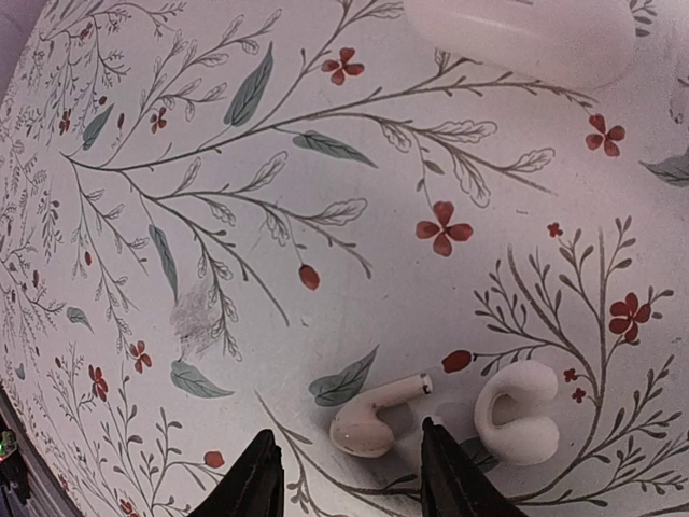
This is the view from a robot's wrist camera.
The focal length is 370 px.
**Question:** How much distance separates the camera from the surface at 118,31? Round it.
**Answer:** 16 cm.

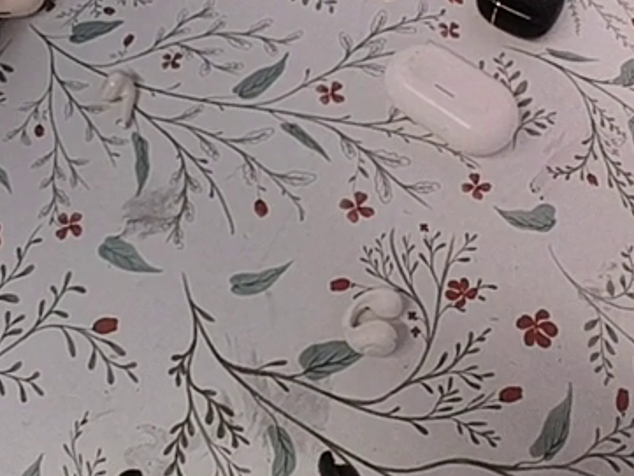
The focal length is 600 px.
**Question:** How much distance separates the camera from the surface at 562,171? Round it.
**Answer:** 26 cm.

